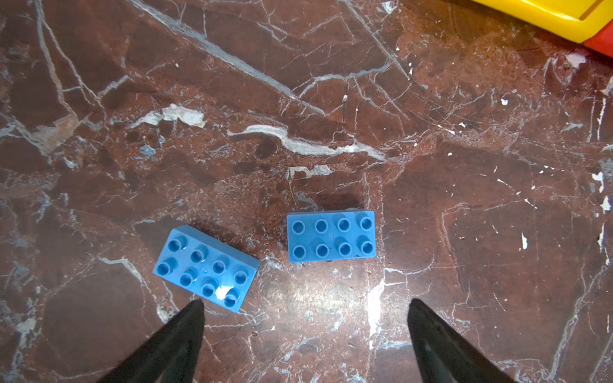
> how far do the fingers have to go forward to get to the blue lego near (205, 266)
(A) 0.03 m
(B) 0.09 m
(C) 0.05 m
C
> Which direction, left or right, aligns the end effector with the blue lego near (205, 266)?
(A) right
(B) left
B
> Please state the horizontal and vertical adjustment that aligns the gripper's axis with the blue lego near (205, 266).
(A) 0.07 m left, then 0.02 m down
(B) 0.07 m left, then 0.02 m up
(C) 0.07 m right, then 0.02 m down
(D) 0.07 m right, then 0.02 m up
A
